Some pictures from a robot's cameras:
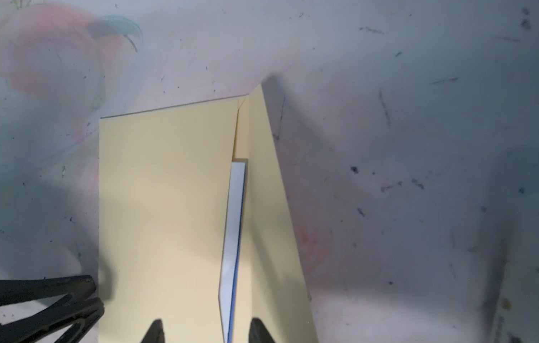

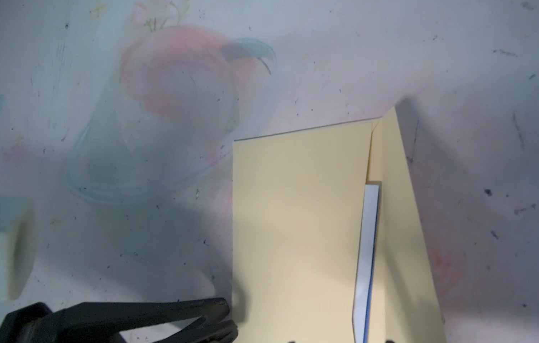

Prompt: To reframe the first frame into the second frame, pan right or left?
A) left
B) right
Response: A) left

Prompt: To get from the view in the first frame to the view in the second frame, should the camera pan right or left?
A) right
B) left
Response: B) left

